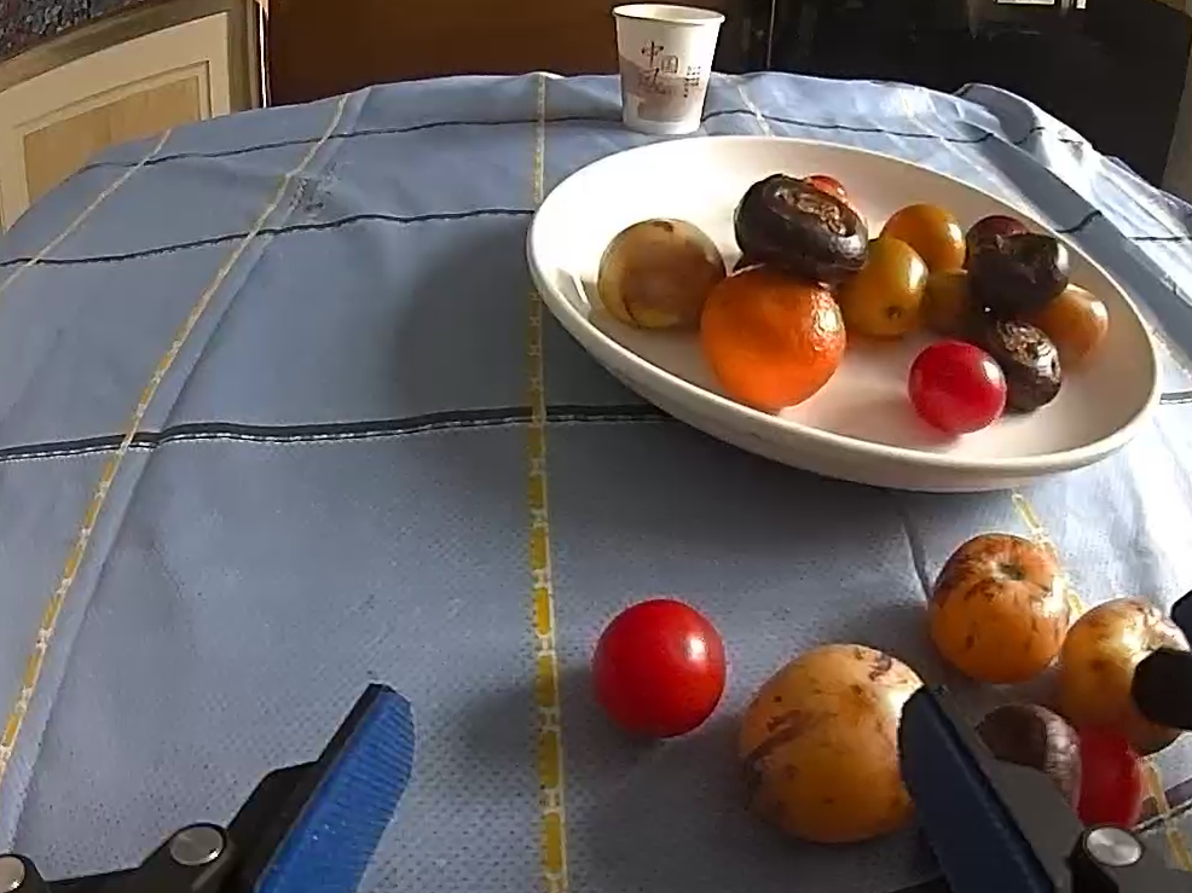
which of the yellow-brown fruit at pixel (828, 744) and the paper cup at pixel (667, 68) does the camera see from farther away The paper cup
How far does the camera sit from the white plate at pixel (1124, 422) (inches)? 9 in
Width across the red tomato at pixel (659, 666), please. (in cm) 3 cm
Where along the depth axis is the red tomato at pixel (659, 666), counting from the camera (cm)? 15 cm
